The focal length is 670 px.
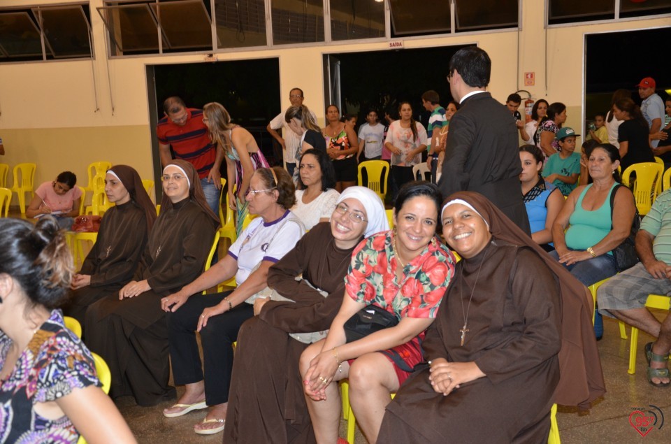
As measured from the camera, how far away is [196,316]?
3.56 meters

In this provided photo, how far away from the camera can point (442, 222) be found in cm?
263

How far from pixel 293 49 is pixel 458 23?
2.55 m

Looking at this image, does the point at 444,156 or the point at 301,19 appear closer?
the point at 444,156

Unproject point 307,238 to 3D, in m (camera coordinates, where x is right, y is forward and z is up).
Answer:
(-0.14, 3.21, -0.08)

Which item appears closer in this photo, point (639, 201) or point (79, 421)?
point (79, 421)

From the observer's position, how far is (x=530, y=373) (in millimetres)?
2412

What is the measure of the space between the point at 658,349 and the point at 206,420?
243 cm

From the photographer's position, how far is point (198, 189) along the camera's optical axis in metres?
4.02

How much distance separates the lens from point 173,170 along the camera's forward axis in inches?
155

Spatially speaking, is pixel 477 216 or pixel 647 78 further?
pixel 647 78

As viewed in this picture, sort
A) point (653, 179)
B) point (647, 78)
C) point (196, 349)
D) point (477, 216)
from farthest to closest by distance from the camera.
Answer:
point (647, 78)
point (653, 179)
point (196, 349)
point (477, 216)

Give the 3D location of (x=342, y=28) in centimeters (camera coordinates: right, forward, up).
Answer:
(10, 1020, 296)

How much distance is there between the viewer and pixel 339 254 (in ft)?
10.0

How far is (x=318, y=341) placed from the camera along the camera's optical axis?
116 inches

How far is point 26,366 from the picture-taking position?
60.5 inches

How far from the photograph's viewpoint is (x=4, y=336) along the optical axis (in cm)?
176

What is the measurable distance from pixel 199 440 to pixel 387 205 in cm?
665

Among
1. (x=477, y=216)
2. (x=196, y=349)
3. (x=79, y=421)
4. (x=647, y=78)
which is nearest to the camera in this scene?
(x=79, y=421)

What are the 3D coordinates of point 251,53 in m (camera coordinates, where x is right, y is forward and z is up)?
(-1.32, 10.55, 2.66)

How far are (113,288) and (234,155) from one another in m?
1.75

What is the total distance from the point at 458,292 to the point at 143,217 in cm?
235

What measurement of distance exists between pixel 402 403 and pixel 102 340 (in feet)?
6.79
